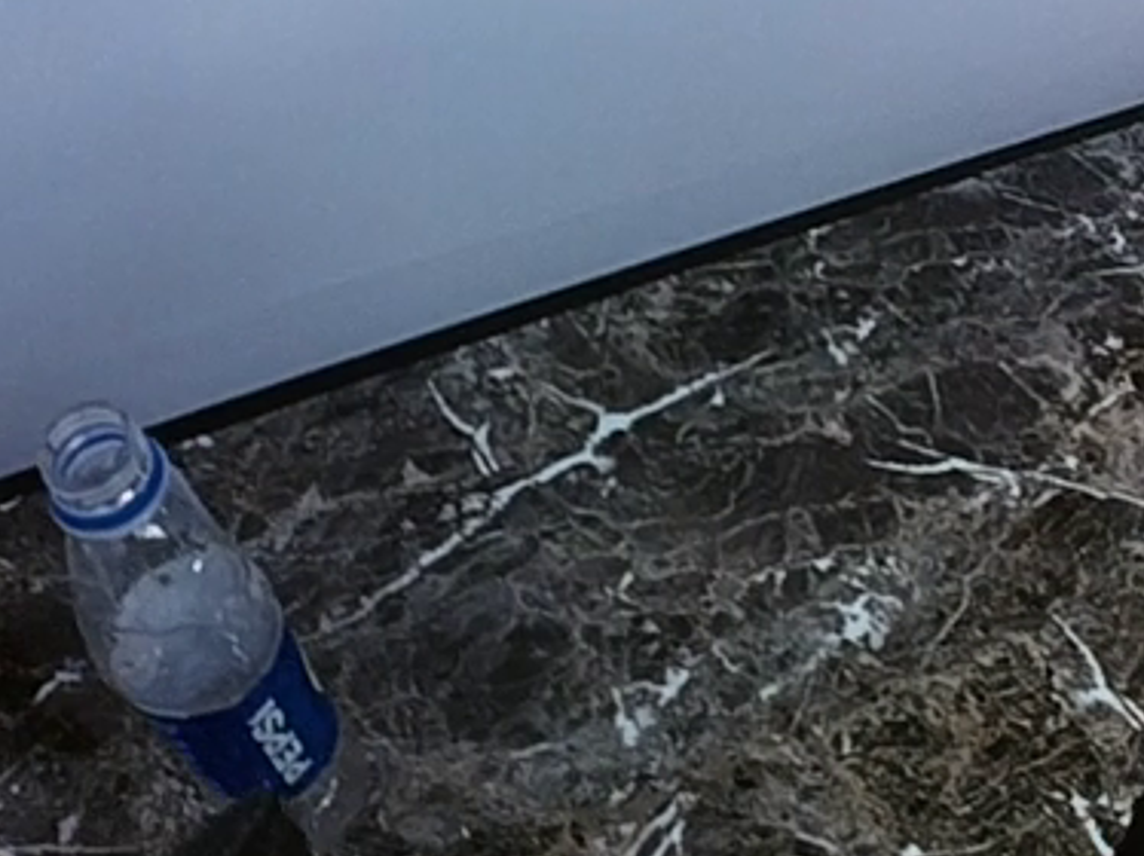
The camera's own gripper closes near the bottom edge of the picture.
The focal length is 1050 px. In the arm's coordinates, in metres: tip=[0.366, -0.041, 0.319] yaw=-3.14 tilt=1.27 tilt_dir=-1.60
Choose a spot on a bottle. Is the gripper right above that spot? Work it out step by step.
Bottle: pixel (182, 619)
Where the gripper would land: below the picture
Gap right in the picture ≈ -0.125 m
Gap up in the picture ≈ 0.091 m
Picture right, in the arm's axes = (cos(yaw), sin(yaw)) = (cos(-3.14), sin(-3.14)) = (-1.000, -0.002)
Picture up, in the arm's axes = (-sin(yaw), cos(yaw)) = (0.002, -1.000)
Move = gap right × picture right + gap up × picture up = -0.125 × (-1.000, -0.002) + 0.091 × (0.002, -1.000) = (0.125, -0.091) m
Target = tip + move = (0.366, -0.041) + (0.125, -0.091) = (0.491, -0.132) m
Distance to move = √(0.125² + (-0.091)²) = 0.155 m
Lined up (within 0.02 m)? 0.155 ≥ 0.02, so no
